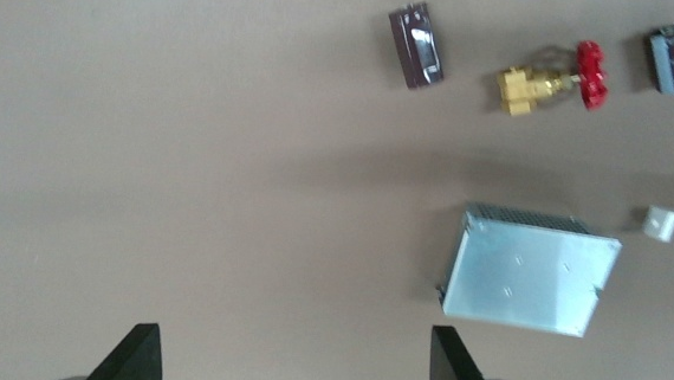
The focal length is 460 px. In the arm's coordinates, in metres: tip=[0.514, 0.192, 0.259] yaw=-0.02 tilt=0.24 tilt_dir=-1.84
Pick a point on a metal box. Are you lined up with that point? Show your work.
Metal box: at (531, 270)
Going straight down, the gripper lands at: (329, 156)
Gap right in the image ~ 0.176 m
Gap up in the image ~ -0.094 m
Image right, in the arm's axes = (cos(yaw), sin(yaw)) = (cos(-0.02), sin(-0.02)) = (1.000, -0.020)
Image up, in the arm's axes = (-sin(yaw), cos(yaw)) = (0.020, 1.000)
Move = gap right * image right + gap up * image up = 0.176 * (1.000, -0.020) + (-0.094) * (0.020, 1.000) = (0.174, -0.098) m
Goal = tip + move = (0.514, 0.192) + (0.174, -0.098) = (0.688, 0.094) m
Length of the move = sqrt(0.174**2 + (-0.098)**2) = 0.200 m
Lined up (within 0.02 m)? 0.200 >= 0.02, so no
